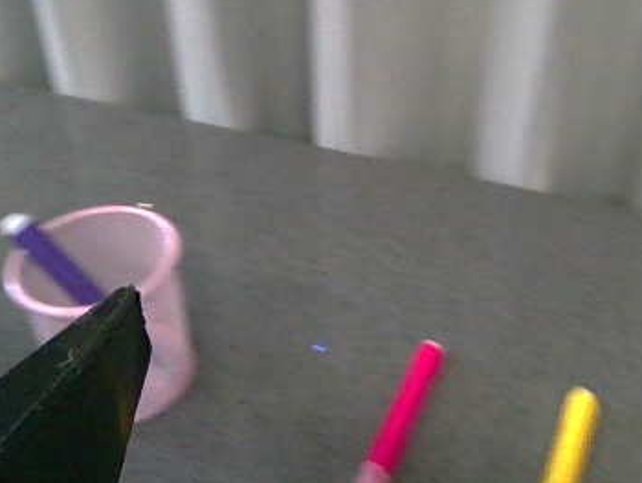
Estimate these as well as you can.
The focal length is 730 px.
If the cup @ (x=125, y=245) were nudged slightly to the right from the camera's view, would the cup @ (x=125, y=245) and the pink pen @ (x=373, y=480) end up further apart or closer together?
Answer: closer together
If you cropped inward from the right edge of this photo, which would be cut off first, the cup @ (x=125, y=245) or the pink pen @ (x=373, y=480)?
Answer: the pink pen
